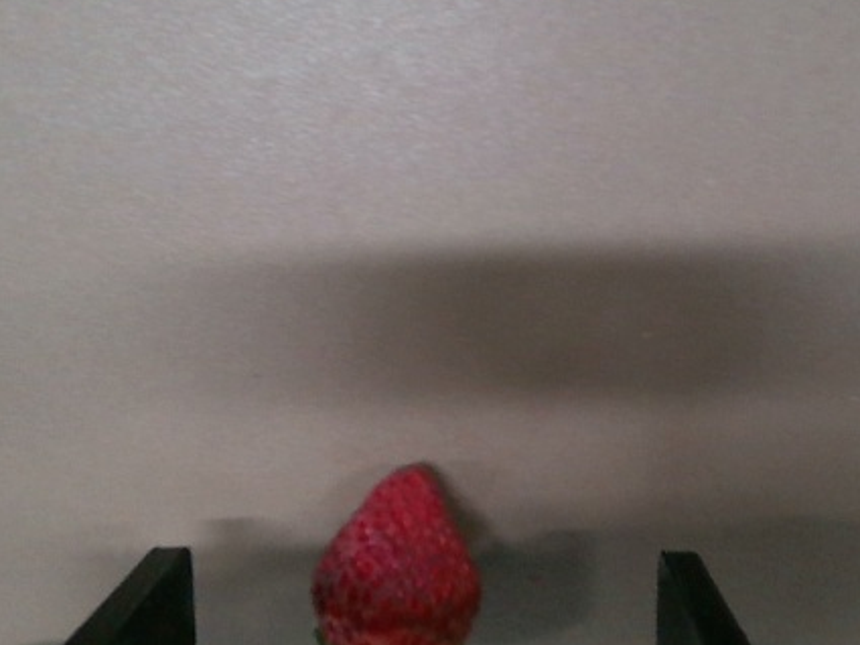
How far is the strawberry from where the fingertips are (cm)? 2.4 cm
